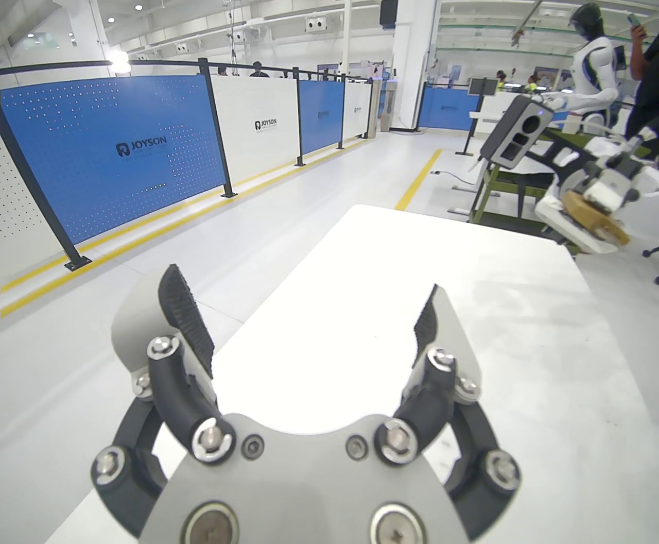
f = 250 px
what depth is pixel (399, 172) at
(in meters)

3.3m

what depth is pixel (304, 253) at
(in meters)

1.8m

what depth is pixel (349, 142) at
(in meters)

4.8m

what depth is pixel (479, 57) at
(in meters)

4.5m

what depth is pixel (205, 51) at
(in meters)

4.7m

